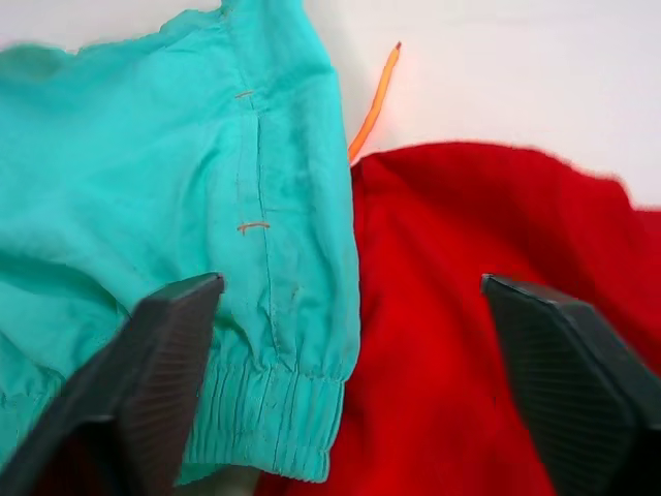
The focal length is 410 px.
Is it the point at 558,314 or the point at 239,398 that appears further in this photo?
the point at 239,398

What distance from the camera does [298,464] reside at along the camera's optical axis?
10.7 cm

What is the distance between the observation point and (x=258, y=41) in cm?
22.6

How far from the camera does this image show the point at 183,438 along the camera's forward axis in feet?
0.249

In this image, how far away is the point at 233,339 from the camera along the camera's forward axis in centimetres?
12.7

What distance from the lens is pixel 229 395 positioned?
118mm

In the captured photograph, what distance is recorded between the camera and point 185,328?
0.076m

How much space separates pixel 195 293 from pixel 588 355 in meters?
0.072

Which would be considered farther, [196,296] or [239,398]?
[239,398]

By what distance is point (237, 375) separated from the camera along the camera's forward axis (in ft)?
0.396

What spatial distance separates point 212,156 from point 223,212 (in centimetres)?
4.0

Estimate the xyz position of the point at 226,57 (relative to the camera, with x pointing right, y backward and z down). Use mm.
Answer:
(-58, -230, -108)

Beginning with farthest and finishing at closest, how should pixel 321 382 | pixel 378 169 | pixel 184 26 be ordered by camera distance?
pixel 184 26 → pixel 378 169 → pixel 321 382

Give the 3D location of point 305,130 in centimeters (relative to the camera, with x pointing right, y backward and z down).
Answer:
(-1.0, -17.7, -5.0)

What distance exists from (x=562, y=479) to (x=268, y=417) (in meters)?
0.073

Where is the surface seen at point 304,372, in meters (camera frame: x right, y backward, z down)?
(-0.007, -0.119, 0.038)

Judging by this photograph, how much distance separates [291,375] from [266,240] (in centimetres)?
5.0

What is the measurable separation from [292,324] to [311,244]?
0.102 ft

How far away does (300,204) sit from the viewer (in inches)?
6.07

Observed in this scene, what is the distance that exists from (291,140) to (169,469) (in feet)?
0.457

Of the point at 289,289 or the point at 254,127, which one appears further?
the point at 254,127

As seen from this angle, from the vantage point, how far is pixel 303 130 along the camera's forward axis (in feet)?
0.584

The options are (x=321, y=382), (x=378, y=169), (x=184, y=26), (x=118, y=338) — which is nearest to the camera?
(x=118, y=338)
